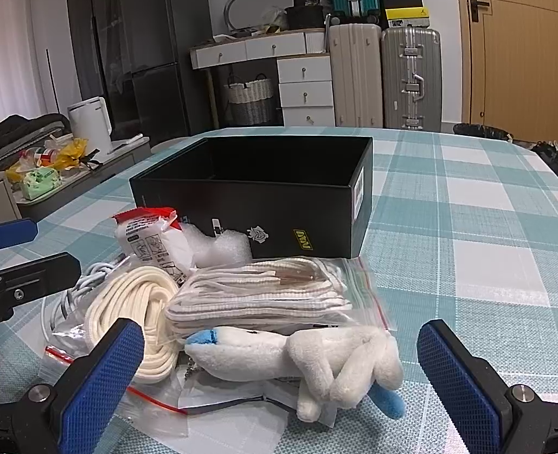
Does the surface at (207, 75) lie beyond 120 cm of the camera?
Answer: Yes.
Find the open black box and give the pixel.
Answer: (265, 191)
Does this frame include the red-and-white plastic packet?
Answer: Yes.
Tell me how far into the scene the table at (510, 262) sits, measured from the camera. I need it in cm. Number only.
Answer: 22.0
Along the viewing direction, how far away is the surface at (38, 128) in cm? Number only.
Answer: 159.2
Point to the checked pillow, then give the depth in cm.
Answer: Checked pillow not found.
